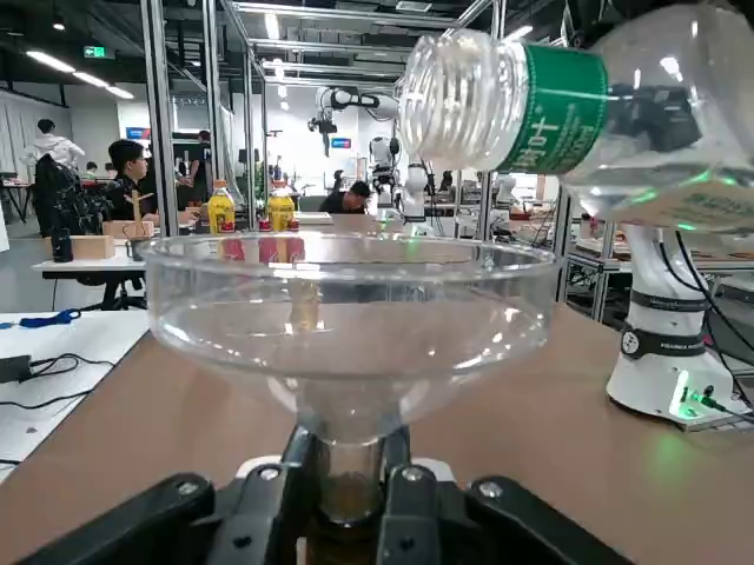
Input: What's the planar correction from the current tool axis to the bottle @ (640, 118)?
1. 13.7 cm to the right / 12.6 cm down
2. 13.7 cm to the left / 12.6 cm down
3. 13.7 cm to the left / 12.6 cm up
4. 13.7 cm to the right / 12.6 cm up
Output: 4
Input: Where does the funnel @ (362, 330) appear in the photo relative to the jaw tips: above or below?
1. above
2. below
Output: 1
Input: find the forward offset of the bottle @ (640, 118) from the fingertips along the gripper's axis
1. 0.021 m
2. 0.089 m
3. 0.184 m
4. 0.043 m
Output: 2
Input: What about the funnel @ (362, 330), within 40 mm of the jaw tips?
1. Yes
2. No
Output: 2
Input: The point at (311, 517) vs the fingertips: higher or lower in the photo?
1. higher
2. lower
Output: 2
